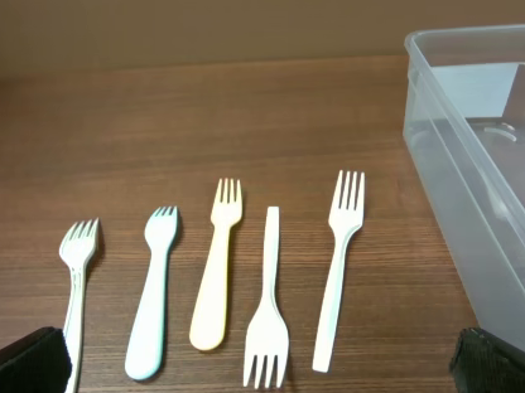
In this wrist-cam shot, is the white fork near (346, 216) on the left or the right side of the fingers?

right

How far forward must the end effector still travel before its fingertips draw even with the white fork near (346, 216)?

8.9 in

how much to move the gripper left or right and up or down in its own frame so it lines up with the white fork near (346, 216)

right 2.7 in; down 3.4 in

